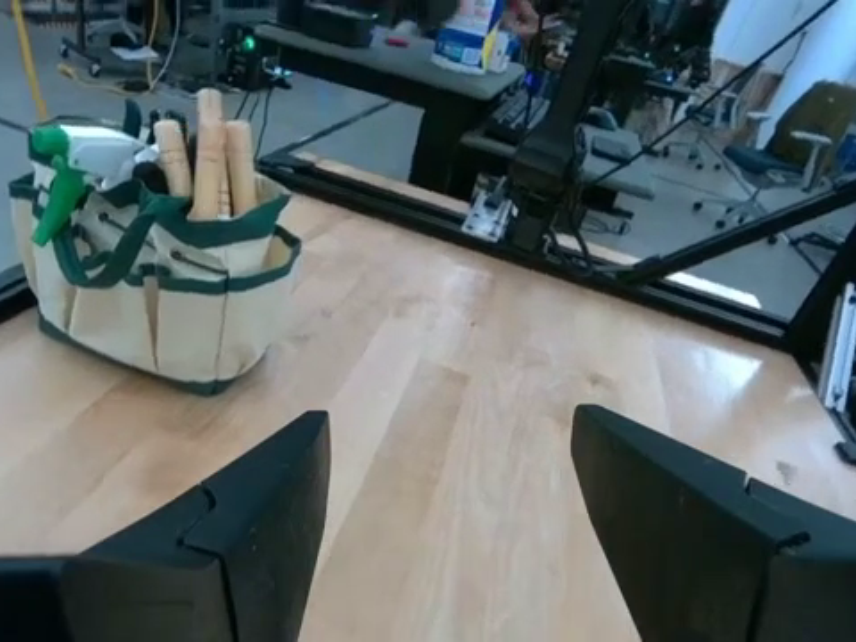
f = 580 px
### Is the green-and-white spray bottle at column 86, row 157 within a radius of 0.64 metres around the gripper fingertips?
yep

